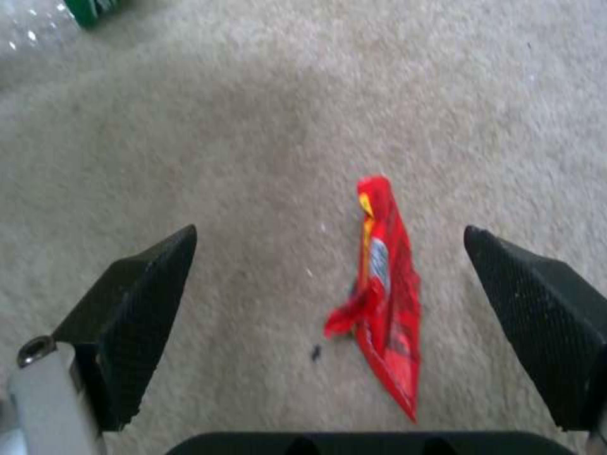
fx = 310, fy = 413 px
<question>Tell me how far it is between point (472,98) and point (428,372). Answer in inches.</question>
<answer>5.7</answer>
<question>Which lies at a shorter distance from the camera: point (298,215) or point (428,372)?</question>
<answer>point (428,372)</answer>
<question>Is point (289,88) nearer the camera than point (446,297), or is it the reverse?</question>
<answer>point (446,297)</answer>
